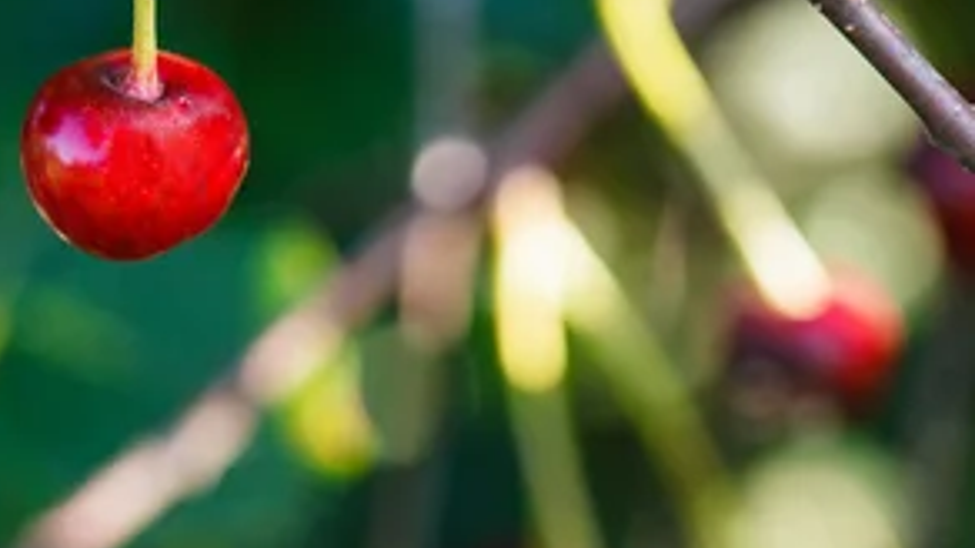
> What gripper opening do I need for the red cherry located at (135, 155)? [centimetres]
about 1.7 cm
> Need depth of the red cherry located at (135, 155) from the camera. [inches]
about 11.5 in
